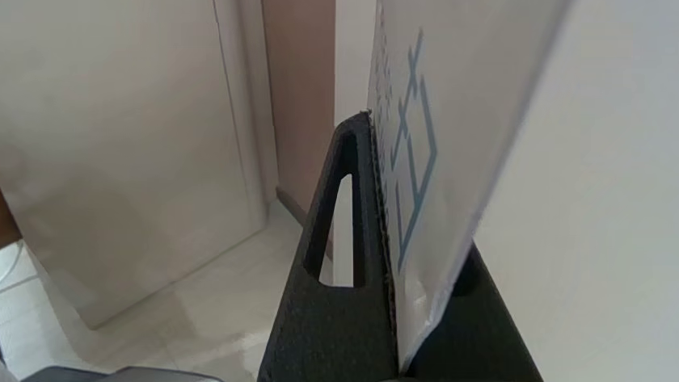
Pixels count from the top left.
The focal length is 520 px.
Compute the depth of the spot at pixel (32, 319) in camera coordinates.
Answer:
Close to 113.0 centimetres.
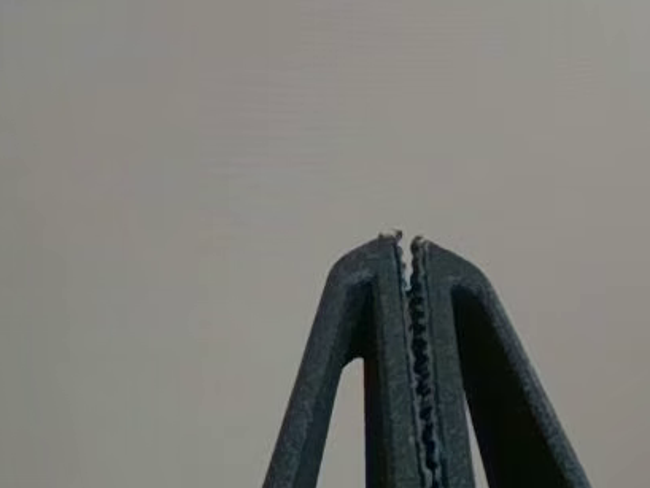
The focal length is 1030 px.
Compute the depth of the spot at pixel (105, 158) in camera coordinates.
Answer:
Close to 51.2 centimetres.
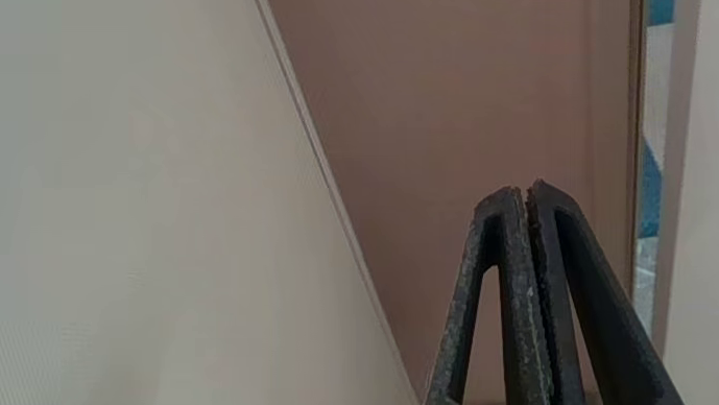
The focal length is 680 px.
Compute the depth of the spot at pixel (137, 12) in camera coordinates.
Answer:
Close to 31.2 centimetres.
